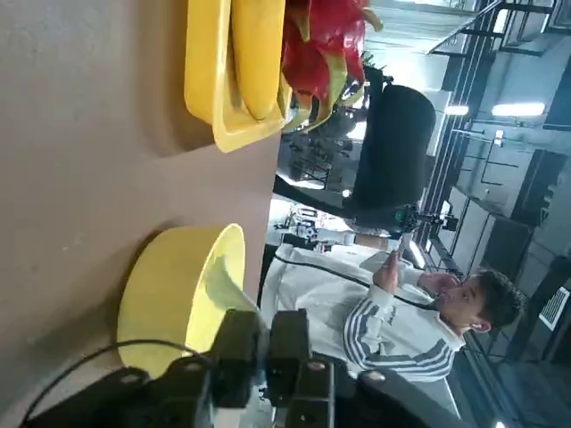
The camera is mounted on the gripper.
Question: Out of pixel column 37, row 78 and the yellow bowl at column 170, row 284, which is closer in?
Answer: pixel column 37, row 78

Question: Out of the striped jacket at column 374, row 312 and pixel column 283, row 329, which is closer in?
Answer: pixel column 283, row 329

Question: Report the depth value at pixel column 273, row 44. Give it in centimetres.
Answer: 26.6

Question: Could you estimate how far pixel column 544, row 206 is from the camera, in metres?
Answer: 4.592

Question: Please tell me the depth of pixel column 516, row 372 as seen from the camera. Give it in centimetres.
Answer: 423.7

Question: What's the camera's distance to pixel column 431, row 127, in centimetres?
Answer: 111.5

